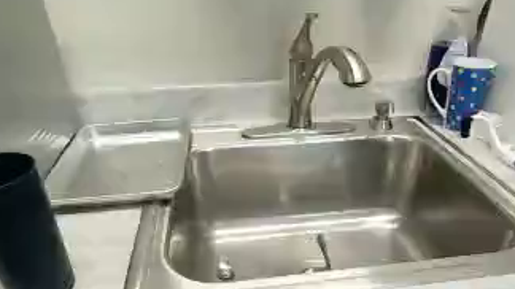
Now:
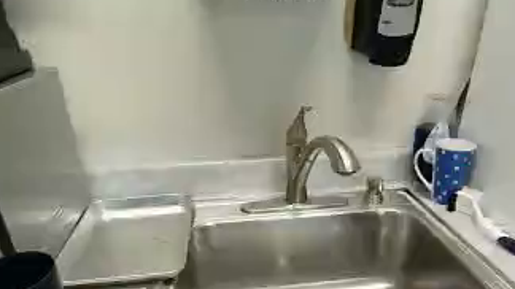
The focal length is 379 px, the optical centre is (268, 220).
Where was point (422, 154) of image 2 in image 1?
[436, 75]
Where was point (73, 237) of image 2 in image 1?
[63, 160]
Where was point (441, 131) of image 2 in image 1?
[458, 48]
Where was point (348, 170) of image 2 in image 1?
[358, 81]
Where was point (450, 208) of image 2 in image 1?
[464, 134]
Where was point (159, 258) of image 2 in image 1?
[155, 179]
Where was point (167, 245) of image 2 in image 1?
[163, 168]
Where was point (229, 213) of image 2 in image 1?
[229, 139]
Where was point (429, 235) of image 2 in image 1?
[441, 163]
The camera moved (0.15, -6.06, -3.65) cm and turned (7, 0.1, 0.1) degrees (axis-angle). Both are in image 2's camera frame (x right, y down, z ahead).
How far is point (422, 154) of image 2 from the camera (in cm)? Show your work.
Match in image 1: (436, 75)
Lens distortion: small
With the camera's turn undone = (436, 75) rotated by (-7, -0.1, -0.1) degrees = (429, 126)
Disparity in y = 126 - 154 = -28 px
Pixels from centre = 126 - 220 = -94 px
Depth = (focal length · move down - pixels from centre · move ahead) / disparity = (379 · (-6.06) - (-94) · (-3.65)) / (-28) = (-2296.74 - 343.1) / (-28) = -2639.84 / (-28) = 94.3 cm
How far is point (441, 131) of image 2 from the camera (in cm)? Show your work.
Match in image 1: (458, 48)
Lens distortion: small
With the camera's turn undone = (458, 48) rotated by (-7, -0.1, -0.1) degrees = (448, 101)
Disparity in y = 101 - 131 = -30 px
Pixels from centre = 101 - 220 = -119 px
Depth = (focal length · move down - pixels from centre · move ahead) / disparity = (379 · (-6.06) - (-119) · (-3.65)) / (-30) = (-2296.74 - 434.35) / (-30) = -2731.09 / (-30) = 91.0 cm
